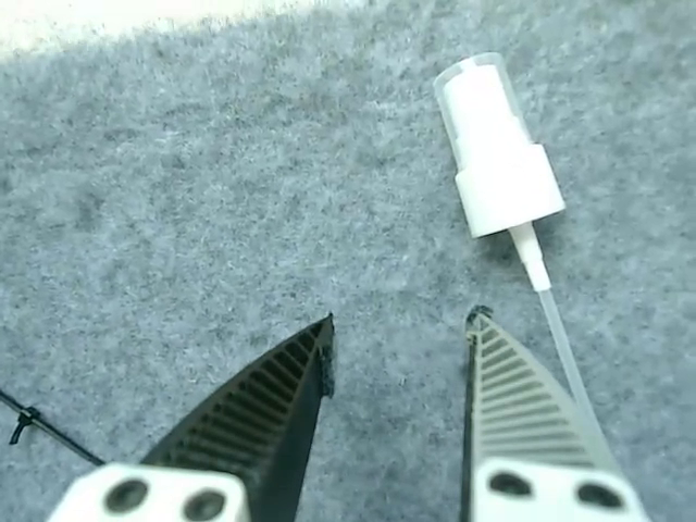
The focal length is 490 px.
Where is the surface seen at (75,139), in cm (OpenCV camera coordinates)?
(-8.6, -3.8, 15.5)

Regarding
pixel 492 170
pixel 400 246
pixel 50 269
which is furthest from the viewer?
pixel 50 269

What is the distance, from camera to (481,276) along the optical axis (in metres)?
0.134

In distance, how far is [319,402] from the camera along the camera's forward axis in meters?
0.124

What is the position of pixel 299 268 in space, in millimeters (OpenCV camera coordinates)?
(-14, 2, 144)

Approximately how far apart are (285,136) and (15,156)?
92 mm

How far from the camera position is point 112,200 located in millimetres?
154

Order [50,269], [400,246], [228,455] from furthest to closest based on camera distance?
[50,269]
[400,246]
[228,455]

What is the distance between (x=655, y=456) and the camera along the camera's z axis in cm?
13.0

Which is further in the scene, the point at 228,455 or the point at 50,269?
the point at 50,269

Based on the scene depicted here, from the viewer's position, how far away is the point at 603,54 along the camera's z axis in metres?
0.124

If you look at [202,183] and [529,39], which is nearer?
[529,39]

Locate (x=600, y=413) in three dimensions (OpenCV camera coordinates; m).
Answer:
(0.067, 0.041, 0.131)

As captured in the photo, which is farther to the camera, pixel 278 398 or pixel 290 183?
pixel 290 183

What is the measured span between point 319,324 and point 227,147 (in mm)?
59

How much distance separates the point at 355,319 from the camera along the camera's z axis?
0.466 ft

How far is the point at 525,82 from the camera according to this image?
12.8 centimetres

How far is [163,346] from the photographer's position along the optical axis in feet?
0.508

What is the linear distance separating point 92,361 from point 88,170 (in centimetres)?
6.2

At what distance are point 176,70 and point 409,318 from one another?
100 mm

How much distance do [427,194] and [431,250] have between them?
0.016 meters

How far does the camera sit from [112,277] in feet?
0.513

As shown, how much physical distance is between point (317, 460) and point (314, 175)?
8.5 cm
